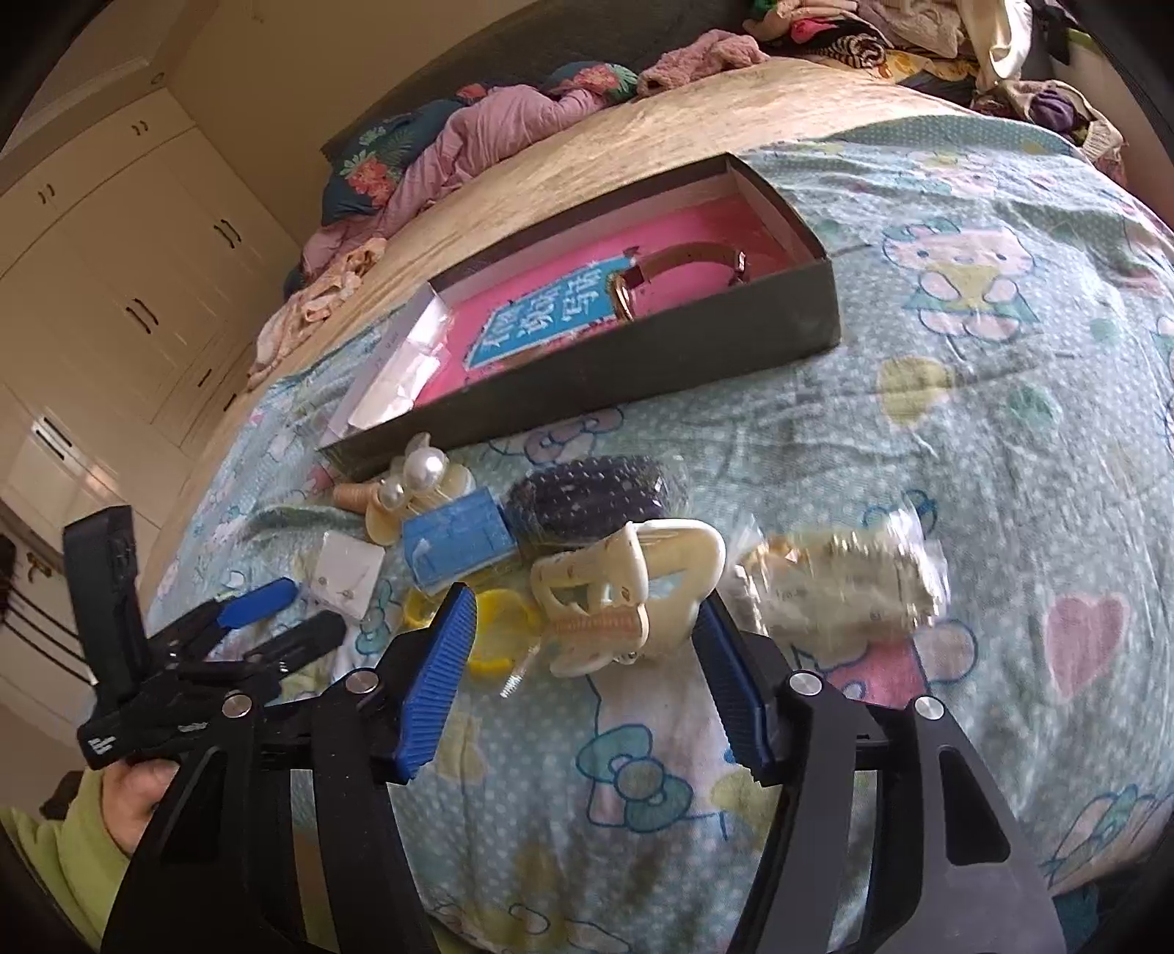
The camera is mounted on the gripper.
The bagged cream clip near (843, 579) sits 106 millimeters from the camera.
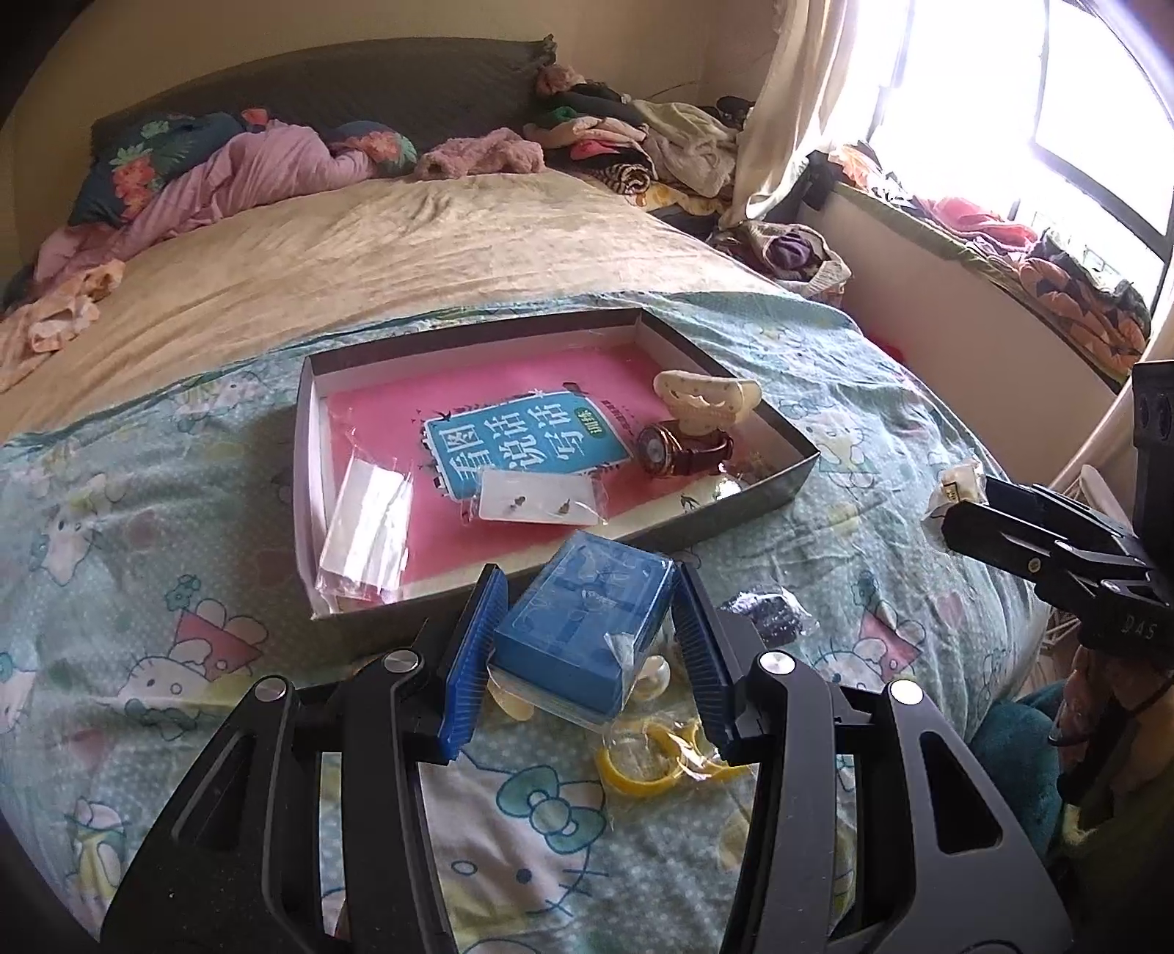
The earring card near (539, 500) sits 245 millimeters from the camera.
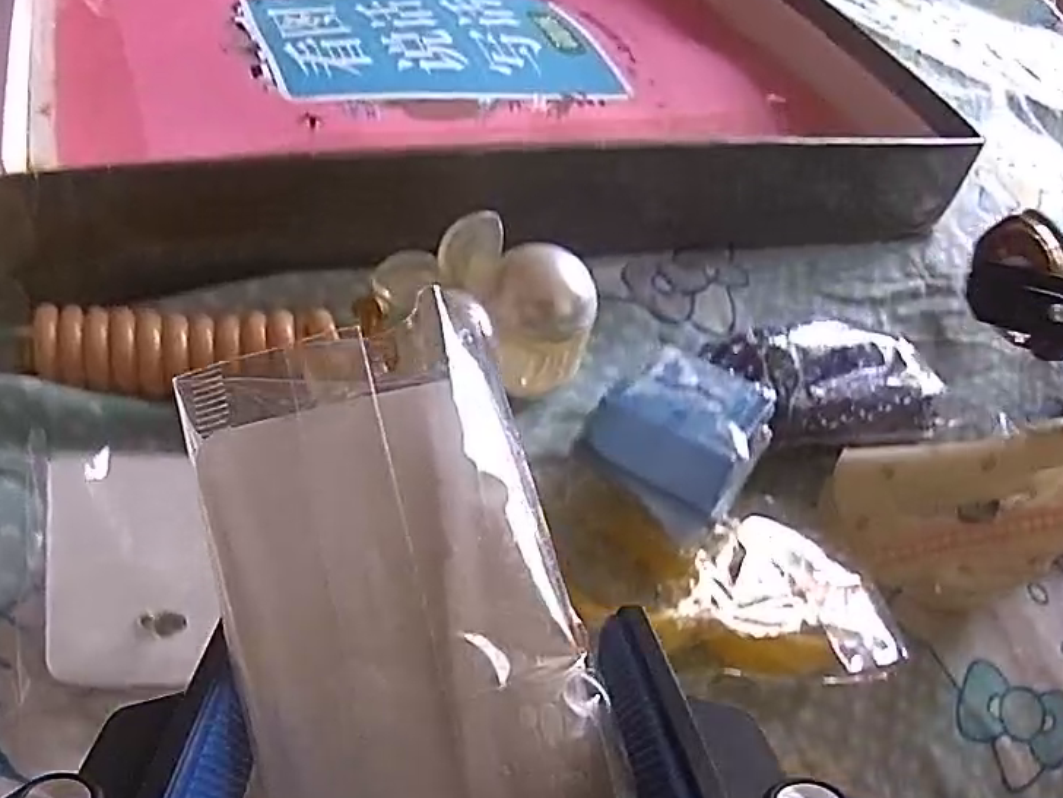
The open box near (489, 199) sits 200 millimeters from the camera.
